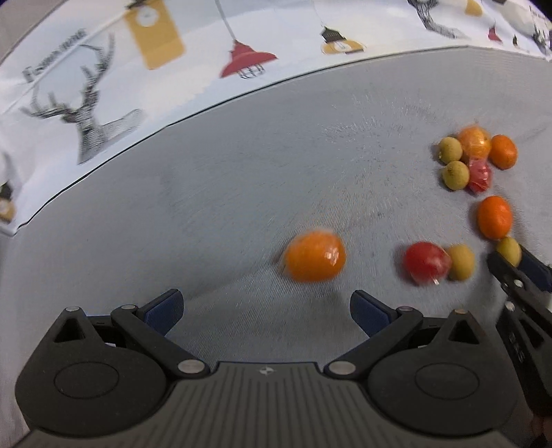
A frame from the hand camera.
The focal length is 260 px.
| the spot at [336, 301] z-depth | 16.9 cm |
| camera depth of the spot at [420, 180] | 19.3 cm |
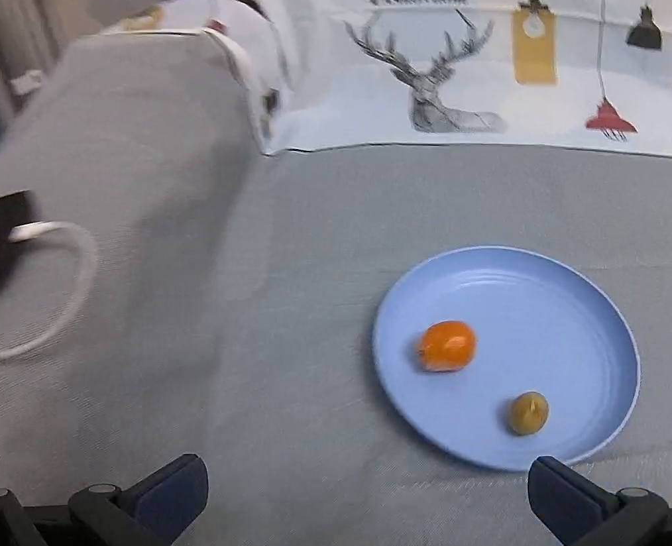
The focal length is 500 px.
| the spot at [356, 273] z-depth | 42.6 cm |
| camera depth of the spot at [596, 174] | 51.5 cm |
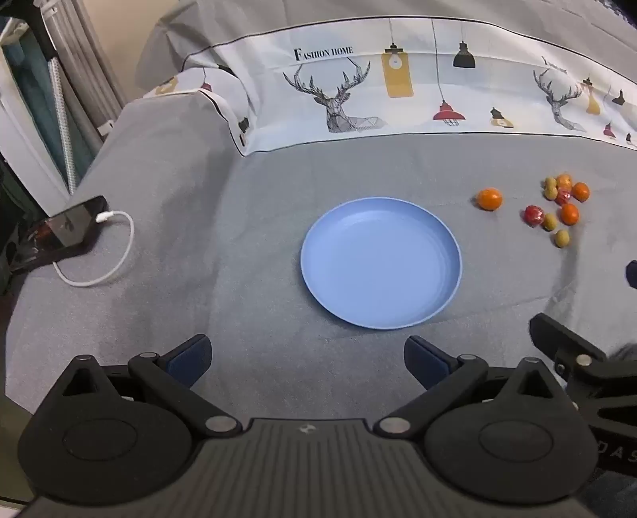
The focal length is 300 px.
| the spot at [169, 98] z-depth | 42.2 cm |
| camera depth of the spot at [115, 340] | 22.0 cm |
